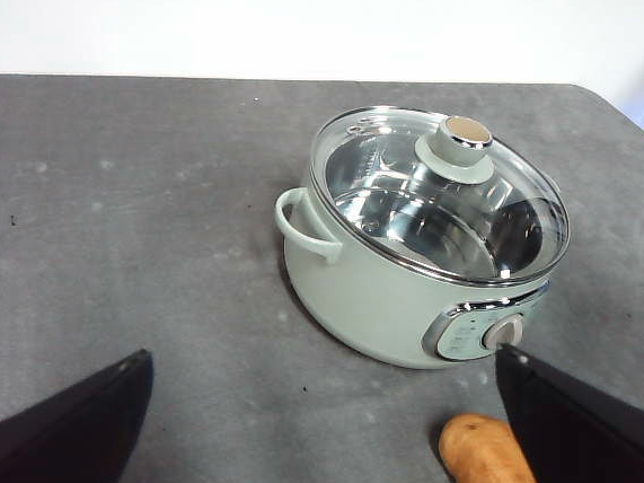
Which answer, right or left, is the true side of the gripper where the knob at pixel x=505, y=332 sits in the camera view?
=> right
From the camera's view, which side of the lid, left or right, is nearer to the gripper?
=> left
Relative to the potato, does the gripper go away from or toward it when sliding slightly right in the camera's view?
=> toward
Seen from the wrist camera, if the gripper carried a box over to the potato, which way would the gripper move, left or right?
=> right
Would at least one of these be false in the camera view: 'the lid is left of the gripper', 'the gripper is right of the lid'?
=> yes
